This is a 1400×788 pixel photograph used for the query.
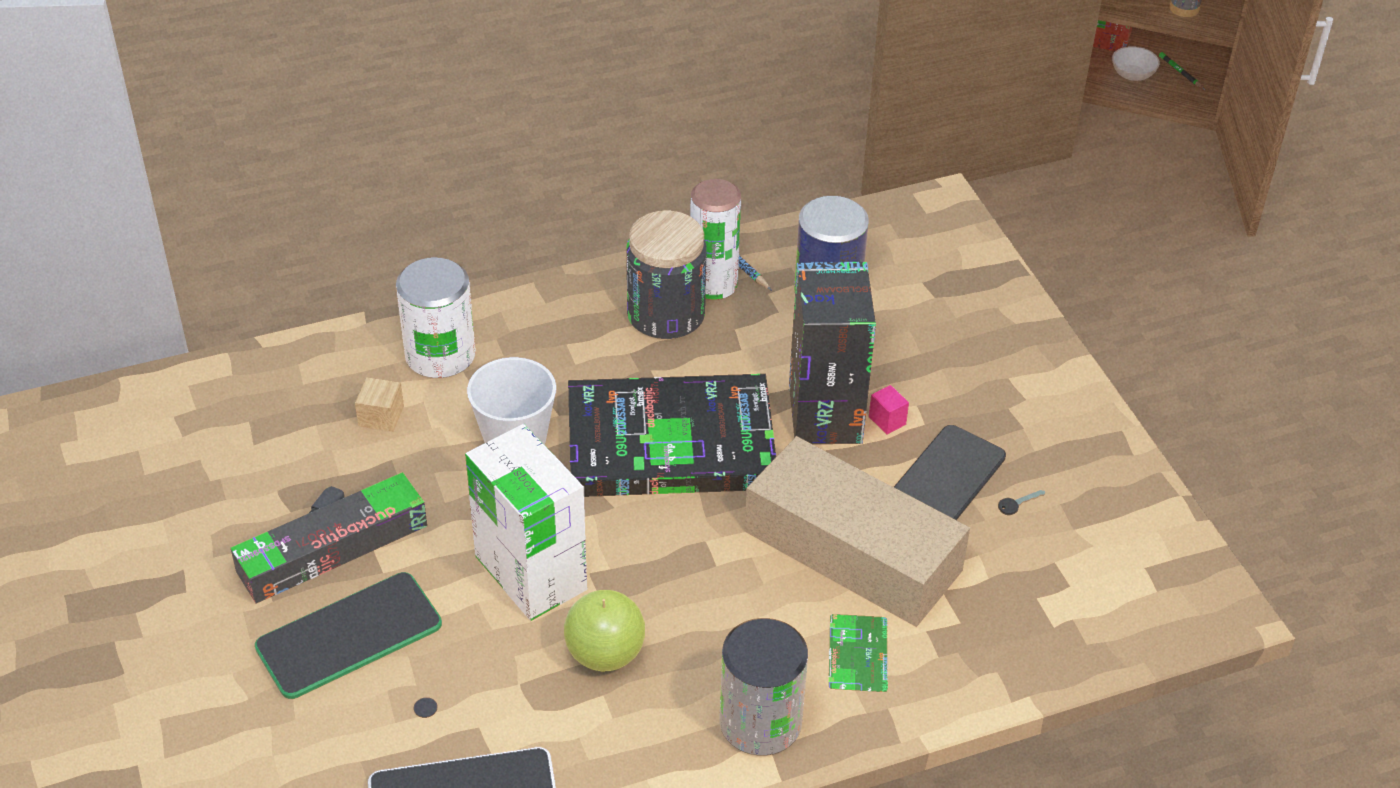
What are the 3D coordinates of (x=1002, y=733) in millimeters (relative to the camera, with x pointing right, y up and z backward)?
(272, -306, -1787)

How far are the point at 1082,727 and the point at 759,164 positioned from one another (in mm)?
1270

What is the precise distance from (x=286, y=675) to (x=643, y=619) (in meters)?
0.327

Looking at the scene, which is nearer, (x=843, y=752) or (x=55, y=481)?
(x=843, y=752)

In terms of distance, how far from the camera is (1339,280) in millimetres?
3352

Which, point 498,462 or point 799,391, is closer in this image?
point 498,462

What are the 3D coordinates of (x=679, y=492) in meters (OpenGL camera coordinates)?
(-0.020, -0.098, -1.971)

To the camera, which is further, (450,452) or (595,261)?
(595,261)

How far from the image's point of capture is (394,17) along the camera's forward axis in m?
3.836

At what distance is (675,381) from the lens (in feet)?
6.721

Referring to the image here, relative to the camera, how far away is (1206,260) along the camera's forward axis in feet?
11.095

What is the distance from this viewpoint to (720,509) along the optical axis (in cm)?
195.8

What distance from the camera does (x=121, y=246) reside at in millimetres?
2505

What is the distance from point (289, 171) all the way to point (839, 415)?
1794 millimetres

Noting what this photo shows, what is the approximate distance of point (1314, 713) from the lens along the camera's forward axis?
2731 mm

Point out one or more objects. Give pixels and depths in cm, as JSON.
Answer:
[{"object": "coin", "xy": [425, 707], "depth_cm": 178.6}, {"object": "phone", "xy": [952, 470], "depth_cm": 198.8}]

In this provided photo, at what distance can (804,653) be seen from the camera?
170.2 cm

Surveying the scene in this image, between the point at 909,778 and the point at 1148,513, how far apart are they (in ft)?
2.644
